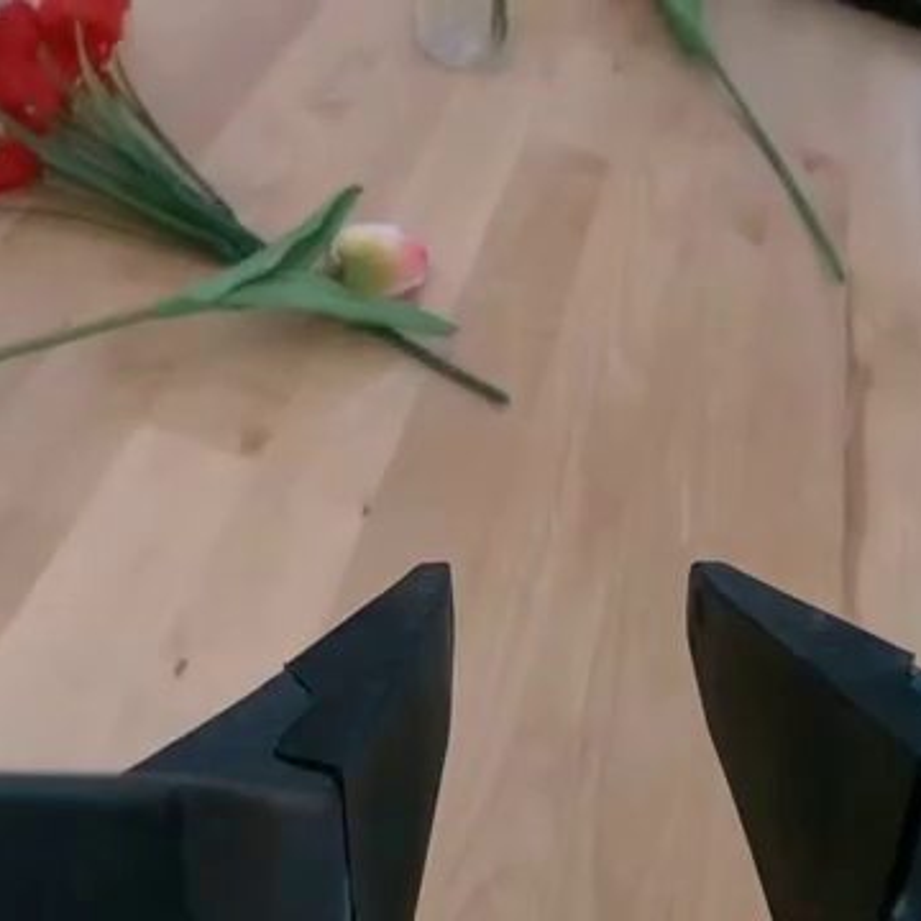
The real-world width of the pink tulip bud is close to 42 mm.
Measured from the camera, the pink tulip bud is 345 mm away.
